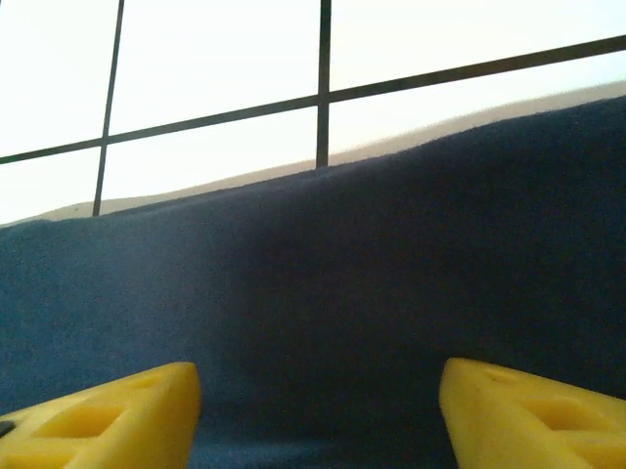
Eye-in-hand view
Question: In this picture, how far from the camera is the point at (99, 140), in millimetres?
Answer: approximately 164 mm

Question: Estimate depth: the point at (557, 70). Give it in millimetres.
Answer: approximately 98 mm

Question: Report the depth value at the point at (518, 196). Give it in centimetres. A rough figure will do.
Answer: approximately 9 cm

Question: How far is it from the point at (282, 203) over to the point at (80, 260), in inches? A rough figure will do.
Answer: approximately 3 in

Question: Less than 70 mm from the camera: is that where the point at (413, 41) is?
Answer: no

